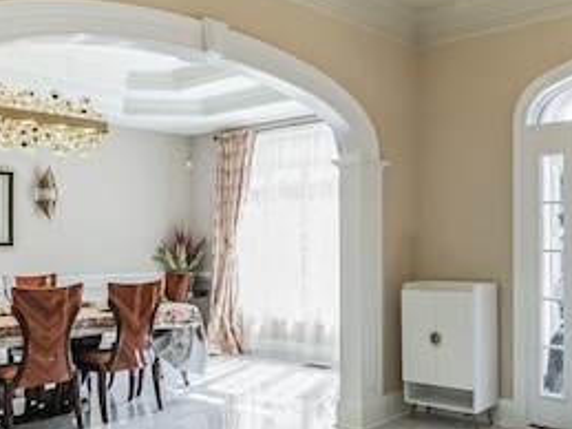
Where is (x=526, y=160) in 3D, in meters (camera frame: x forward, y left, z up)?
(4.38, -1.72, 0.39)

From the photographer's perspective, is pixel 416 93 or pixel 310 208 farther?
pixel 310 208

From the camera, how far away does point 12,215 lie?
7847 mm

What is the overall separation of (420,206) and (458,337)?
1.15 meters

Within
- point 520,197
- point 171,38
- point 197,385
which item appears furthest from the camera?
point 197,385

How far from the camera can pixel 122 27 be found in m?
3.56

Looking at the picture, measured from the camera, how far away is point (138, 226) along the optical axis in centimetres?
884

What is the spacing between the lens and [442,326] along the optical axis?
15.0ft

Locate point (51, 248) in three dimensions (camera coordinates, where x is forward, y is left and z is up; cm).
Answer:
(811, 252, -40)

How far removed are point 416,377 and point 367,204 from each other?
1.35m

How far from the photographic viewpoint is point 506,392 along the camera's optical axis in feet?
14.7

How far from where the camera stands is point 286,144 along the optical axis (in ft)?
26.2

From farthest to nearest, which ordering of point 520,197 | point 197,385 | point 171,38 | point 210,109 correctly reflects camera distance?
point 210,109 → point 197,385 → point 520,197 → point 171,38

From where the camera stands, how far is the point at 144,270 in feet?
29.2

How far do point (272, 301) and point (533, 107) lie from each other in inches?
176

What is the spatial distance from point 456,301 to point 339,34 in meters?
2.07

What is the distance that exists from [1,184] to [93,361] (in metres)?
3.18

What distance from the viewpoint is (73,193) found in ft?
27.2

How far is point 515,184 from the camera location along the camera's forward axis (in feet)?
14.5

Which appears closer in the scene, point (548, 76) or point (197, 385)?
point (548, 76)

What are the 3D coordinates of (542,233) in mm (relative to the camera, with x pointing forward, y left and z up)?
(4318, -1814, -130)

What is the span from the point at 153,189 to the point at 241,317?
206 cm
